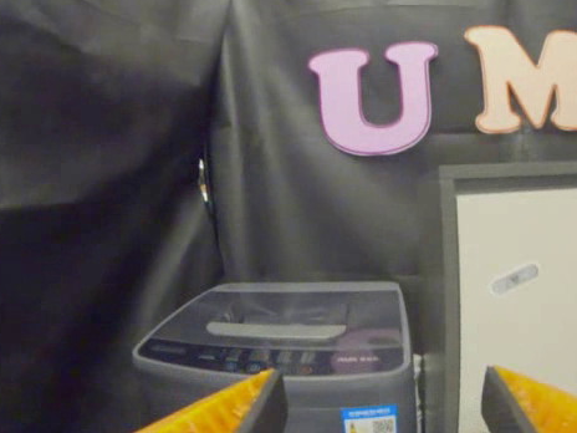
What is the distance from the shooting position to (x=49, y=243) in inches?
19.06

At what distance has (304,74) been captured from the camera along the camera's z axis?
0.698 m

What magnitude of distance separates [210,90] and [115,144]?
0.803ft

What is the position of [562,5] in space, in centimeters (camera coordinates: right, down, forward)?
(51.6, -49.8, 57.4)

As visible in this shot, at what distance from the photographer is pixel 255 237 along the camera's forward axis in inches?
28.19

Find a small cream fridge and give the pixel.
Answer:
(573, 332)

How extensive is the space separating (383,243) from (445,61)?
0.386 metres

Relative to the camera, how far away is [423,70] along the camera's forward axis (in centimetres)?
64.1

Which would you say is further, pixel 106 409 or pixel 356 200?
pixel 356 200

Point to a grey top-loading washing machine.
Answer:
(300, 418)

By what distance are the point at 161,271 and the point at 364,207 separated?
0.374m

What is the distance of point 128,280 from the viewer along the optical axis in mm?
631

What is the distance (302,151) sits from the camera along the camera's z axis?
2.310ft

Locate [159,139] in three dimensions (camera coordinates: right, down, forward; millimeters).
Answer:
(-234, -150, 689)

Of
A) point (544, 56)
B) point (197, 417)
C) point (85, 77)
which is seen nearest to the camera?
point (197, 417)

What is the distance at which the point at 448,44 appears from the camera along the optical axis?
62.7 cm

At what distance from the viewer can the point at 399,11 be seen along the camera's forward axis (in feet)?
2.118

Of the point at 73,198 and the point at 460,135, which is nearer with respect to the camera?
the point at 73,198

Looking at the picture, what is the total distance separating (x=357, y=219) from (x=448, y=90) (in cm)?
30.5
